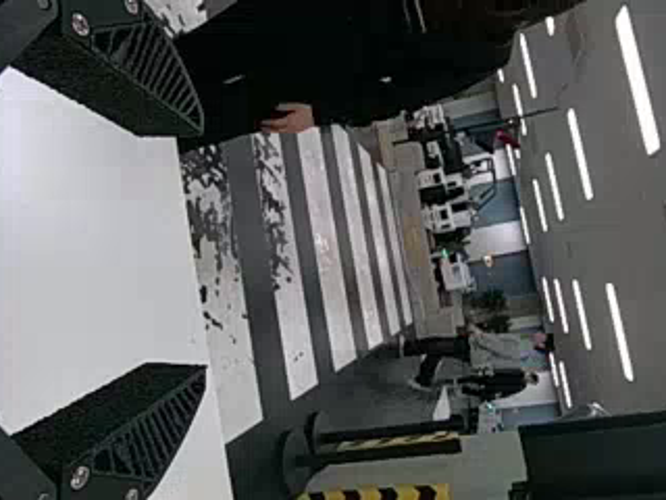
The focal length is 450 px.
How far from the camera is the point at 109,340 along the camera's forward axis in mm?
527

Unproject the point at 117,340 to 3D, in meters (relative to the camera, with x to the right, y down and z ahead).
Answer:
(-0.245, 0.104, 0.537)

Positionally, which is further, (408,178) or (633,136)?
(408,178)

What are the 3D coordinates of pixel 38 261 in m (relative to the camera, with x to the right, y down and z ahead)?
(-0.289, 0.011, 0.467)

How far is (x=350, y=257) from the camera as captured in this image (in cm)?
410.6

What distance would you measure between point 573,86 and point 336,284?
14.315 feet

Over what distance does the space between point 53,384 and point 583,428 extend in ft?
4.79

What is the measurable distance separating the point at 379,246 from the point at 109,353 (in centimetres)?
483.8

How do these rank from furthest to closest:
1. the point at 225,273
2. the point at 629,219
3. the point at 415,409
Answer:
the point at 415,409 > the point at 629,219 > the point at 225,273

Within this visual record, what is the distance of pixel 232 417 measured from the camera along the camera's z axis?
199.7 cm

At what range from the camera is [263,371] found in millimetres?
2318

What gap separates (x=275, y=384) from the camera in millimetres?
2402

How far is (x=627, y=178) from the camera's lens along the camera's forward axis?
4292mm

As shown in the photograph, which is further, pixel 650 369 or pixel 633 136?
pixel 650 369

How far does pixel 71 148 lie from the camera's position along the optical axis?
0.53 metres

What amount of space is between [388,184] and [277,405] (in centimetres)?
465.6

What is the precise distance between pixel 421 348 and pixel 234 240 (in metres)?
4.34

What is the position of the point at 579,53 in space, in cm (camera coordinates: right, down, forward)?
(282.7, -226.1, 492.9)

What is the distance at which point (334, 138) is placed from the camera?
4357 mm

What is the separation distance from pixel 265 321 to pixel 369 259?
2447 millimetres

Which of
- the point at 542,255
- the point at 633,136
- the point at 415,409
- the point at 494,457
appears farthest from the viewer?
the point at 542,255

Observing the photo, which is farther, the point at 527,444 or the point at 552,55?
the point at 552,55

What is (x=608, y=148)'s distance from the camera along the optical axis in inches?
184.99
